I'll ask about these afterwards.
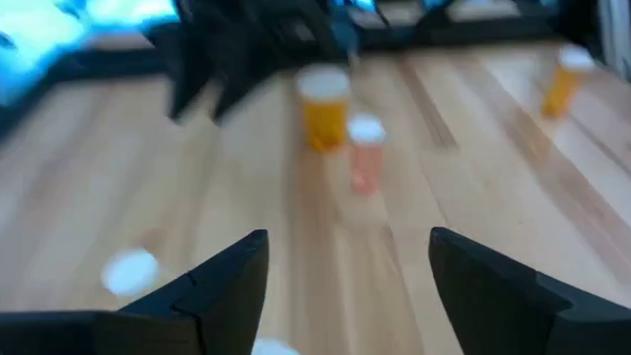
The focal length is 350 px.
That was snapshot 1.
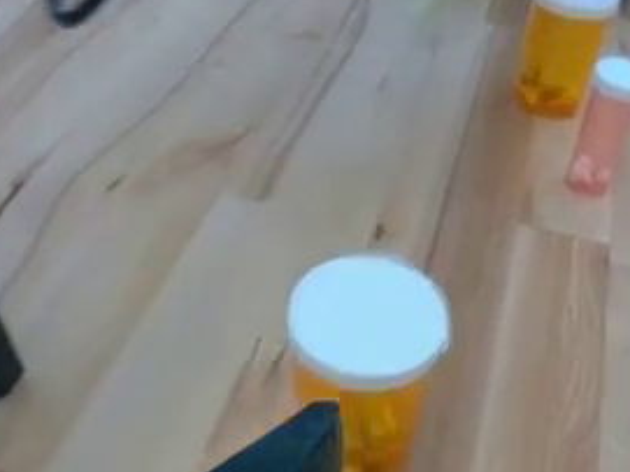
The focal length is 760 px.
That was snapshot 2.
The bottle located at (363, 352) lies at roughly 7.8 inches from the camera.
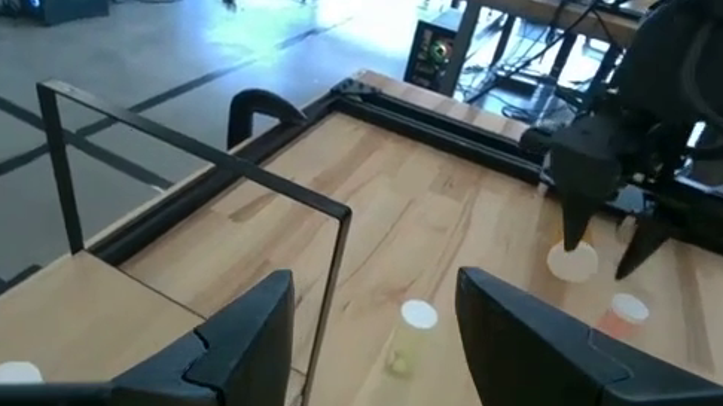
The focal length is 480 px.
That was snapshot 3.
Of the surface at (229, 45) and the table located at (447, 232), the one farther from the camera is the surface at (229, 45).
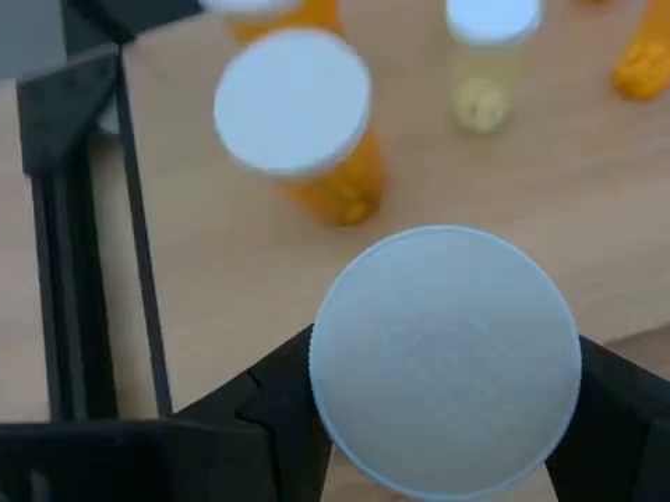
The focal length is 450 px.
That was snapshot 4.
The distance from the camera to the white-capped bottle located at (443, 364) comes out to 2.8 inches.
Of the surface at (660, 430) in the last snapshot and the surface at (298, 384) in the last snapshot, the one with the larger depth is the surface at (298, 384) in the last snapshot.
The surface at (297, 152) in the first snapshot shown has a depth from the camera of 13.7 inches.
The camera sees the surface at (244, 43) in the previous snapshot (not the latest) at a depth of 122.7 inches.
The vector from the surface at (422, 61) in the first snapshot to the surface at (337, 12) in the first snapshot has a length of 5.5 inches.
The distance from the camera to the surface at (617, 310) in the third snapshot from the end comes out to 11.9 inches.
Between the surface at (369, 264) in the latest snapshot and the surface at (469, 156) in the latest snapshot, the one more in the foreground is the surface at (369, 264) in the latest snapshot.
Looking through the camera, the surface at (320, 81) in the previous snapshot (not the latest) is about 112.1 inches away.
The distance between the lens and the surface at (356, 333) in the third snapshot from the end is 8.0 inches.
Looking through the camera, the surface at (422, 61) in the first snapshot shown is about 18.7 inches away.
